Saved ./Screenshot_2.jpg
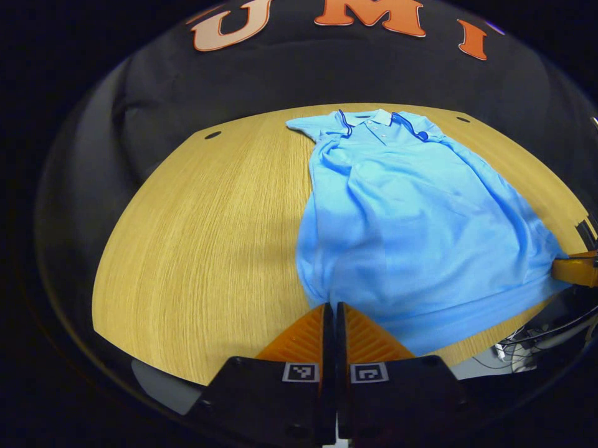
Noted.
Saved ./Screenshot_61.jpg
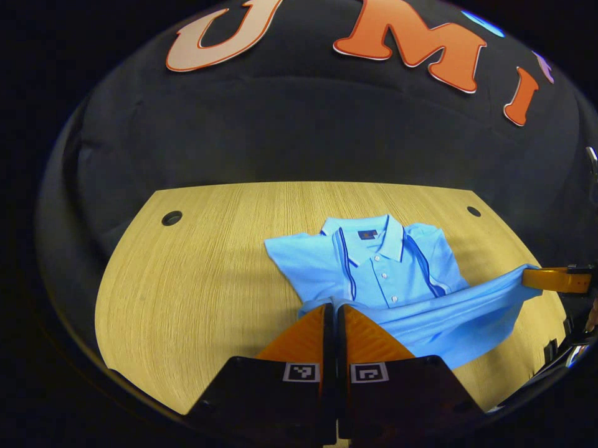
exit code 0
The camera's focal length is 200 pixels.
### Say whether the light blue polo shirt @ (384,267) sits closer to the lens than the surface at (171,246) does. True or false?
True.

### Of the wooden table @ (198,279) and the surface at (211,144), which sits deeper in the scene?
The surface at (211,144).

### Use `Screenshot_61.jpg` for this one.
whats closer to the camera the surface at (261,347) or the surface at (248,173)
The surface at (261,347).

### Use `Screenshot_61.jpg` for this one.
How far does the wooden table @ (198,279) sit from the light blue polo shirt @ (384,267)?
313 millimeters.

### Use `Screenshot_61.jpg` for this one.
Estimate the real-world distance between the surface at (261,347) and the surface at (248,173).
423 millimeters.

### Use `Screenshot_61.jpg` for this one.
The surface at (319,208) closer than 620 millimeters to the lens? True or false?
True.

